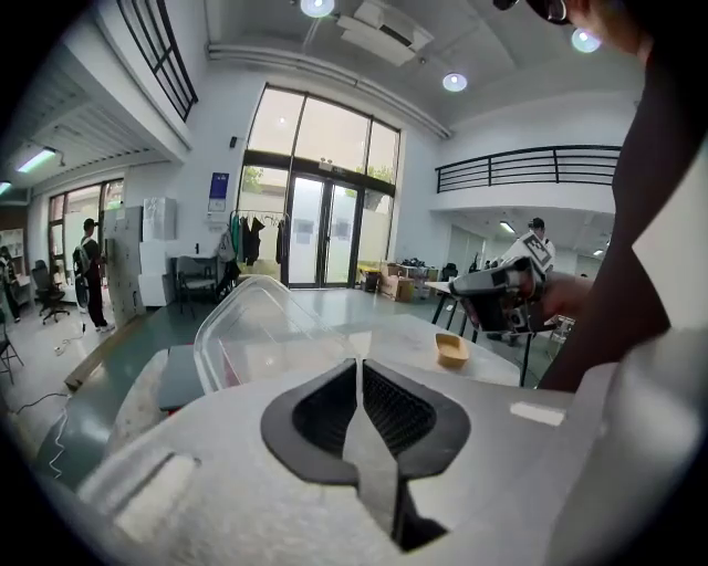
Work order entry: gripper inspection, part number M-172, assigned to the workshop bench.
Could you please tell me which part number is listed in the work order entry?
The part number listed is M-172.
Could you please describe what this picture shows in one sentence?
A wide-angle view from a gripper shows its black ridged jaws in front of a pale table in a bright, high-ceilinged workspace, with a few people, tall windows and a rack of clothes in the background.
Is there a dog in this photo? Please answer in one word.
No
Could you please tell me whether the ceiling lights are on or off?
The ceiling lights are on.
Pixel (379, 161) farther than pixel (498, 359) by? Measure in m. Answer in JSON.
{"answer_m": 3.13}
